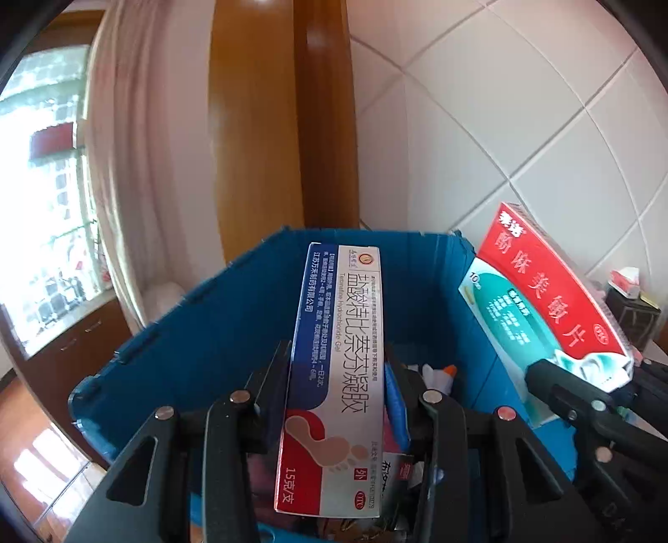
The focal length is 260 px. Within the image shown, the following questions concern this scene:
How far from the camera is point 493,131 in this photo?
502 millimetres

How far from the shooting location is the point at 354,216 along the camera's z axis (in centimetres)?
63.6

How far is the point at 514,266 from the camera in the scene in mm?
108

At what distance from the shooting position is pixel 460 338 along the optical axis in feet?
1.257

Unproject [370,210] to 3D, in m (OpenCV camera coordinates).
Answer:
(0.104, -0.207, 0.717)

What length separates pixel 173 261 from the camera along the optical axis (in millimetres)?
1112

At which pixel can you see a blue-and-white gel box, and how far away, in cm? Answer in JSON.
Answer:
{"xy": [334, 376], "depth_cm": 10.0}

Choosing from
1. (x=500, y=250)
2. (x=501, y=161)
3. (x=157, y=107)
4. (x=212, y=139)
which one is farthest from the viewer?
(x=157, y=107)

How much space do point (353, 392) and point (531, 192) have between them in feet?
2.478

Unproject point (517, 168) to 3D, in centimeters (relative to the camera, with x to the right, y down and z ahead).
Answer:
(50.1, -31.2, 51.8)

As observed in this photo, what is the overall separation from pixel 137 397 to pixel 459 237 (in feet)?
1.859

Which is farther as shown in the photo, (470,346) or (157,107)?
(157,107)

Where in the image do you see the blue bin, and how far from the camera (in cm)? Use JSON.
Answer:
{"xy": [201, 317], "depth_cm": 29.5}

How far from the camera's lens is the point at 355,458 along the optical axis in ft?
0.260

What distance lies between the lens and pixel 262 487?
226mm

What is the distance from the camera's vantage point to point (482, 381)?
265 millimetres

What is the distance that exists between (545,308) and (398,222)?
0.651 meters

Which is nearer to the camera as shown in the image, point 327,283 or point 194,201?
point 327,283

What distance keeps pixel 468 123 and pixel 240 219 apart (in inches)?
27.25
